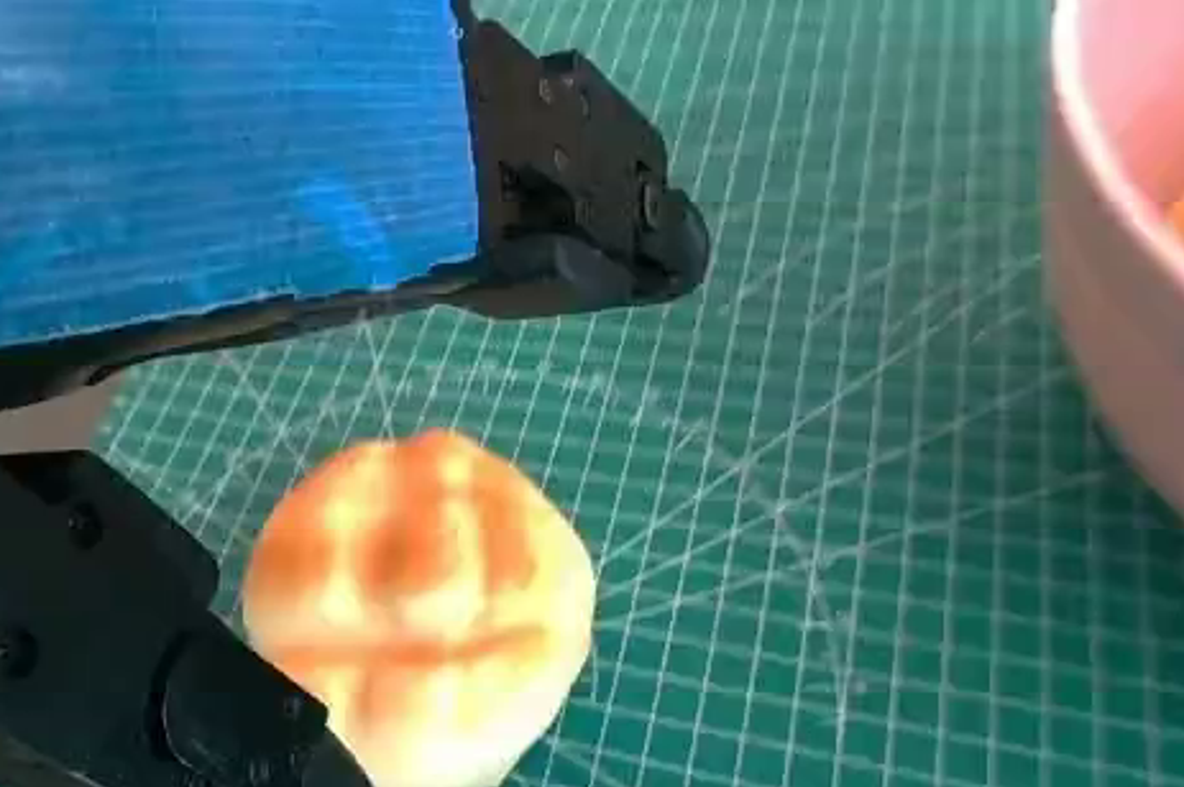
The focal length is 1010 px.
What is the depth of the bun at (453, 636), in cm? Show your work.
Physical size ~ 7.4 cm
Endpoints: (313, 468), (537, 737)
Size in pixels = sqrt((537 - 313)**2 + (737 - 468)**2) = 350 px
Distance from the camera = focal length * physical size / size in pixels = 1010 * 7.4 / 350 = 21.4 cm
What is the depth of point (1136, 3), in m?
0.194
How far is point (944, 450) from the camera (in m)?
0.240
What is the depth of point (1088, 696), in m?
0.204
